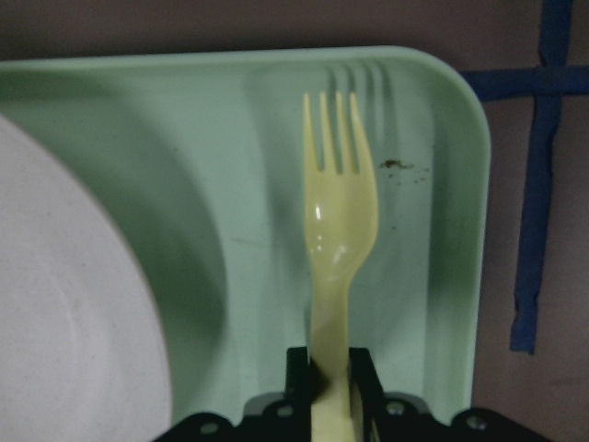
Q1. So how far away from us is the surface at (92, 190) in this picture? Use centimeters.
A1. 14.7cm.

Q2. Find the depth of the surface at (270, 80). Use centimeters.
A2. 14.0cm from the camera.

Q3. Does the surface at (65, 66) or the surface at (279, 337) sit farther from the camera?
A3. The surface at (279, 337) is the farther one.

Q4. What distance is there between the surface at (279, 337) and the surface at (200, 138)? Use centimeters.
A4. Looks like 7.9cm.

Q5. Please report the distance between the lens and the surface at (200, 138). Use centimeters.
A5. The depth is 14.4cm.

